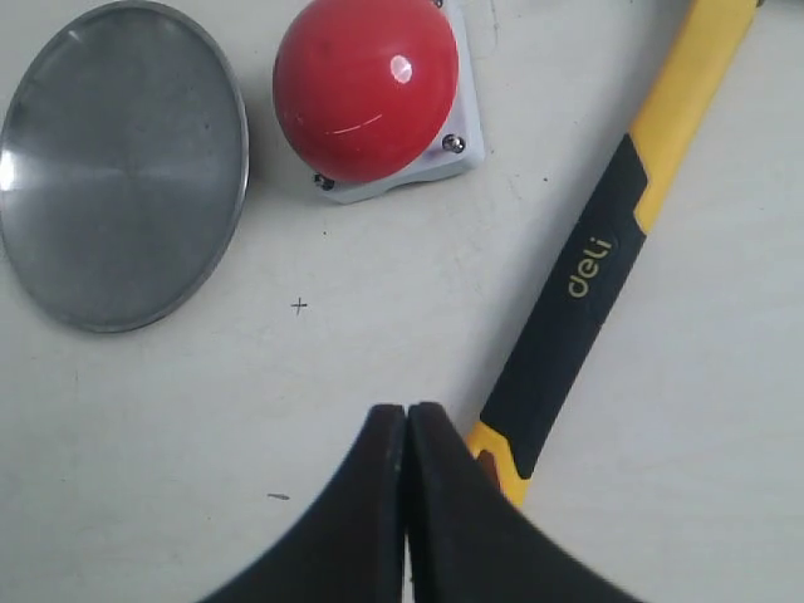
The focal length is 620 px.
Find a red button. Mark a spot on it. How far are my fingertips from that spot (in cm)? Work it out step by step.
Where the fingertips would meet: at (408, 452), depth ≈ 12.0 cm
Red button: at (367, 68), depth ≈ 25.5 cm
Ahead = object depth - fingertip depth = 25.5 - 12.0 = 13.5 cm
Right of the fingertips ≈ -1.5 cm
Down from the fingertips ≈ -12.0 cm
Total distance = sqrt(ahead^2 + right^2 + down^2) = sqrt(13.5^2 + (-1.5)^2 + (-12.0)^2) = 18.1 cm
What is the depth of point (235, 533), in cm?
35.0
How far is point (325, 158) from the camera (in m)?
0.281
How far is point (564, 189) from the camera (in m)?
0.292
